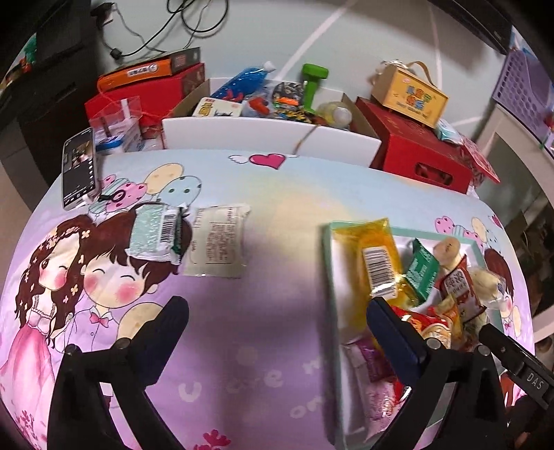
how far behind the spot at 225,226, depth-wise, is the spot at 282,126? Reply in plain English. With the spot at 225,226 set to zero depth, the spot at 282,126 sits at 109 mm.
What's the straight distance from the spot at 242,362 over to the spot at 353,295? Reply in plain English. The estimated distance from the spot at 353,295 to the spot at 242,362 is 127 mm.
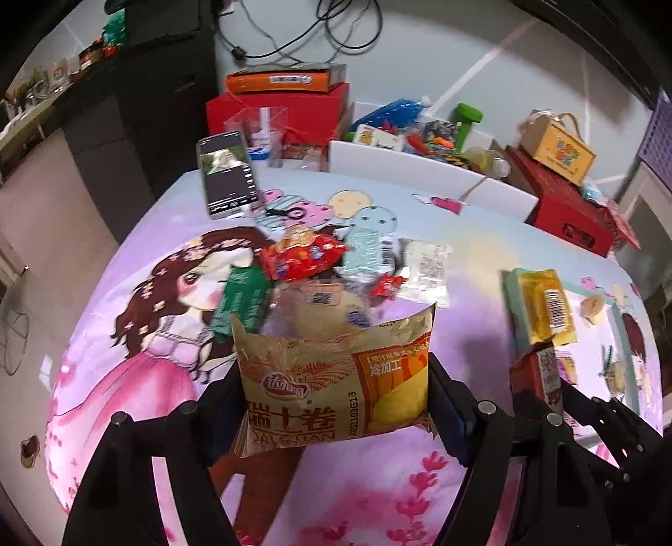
how far behind the spot at 410,367, depth-wise, is the spot at 398,201? Reply in plain English. With the spot at 410,367 set to zero depth, the spot at 398,201 sits at 266 mm.
What's the straight distance from the spot at 157,329 over to the spot at 312,430? Reply in plain English. The estimated distance from the spot at 312,430 to the spot at 157,329 is 221 mm.
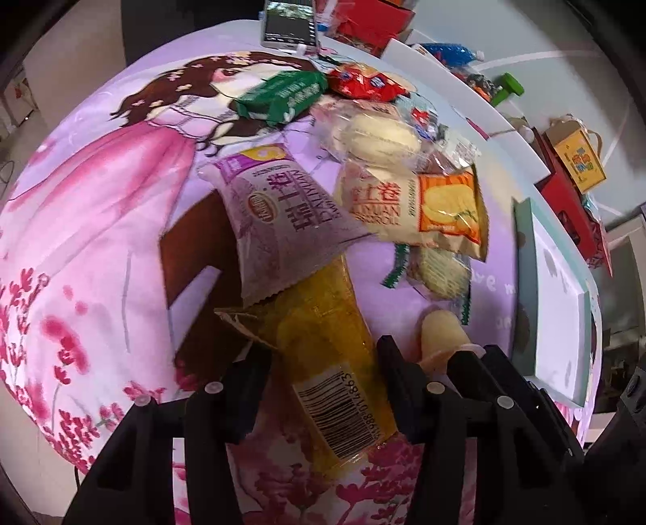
how far behind the spot at 168,329, depth-wise, is the spot at 361,93? Reply in plain English. With the spot at 168,329 set to zero depth, the spot at 361,93 sits at 63 mm.
What's the straight distance from the spot at 404,166 over to the spot at 332,246? Reply in plain English. The estimated distance from the spot at 332,246 to the spot at 404,166 is 106 mm.
